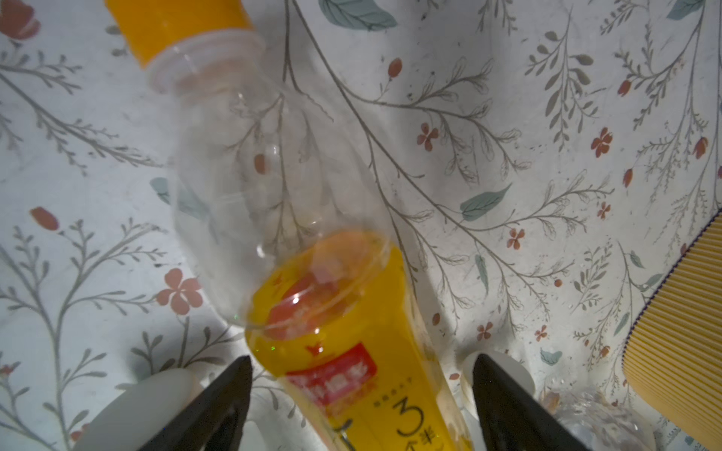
- sideways alignment to the orange-label bottle @ x=352, y=401 (m; positive means right): -0.002
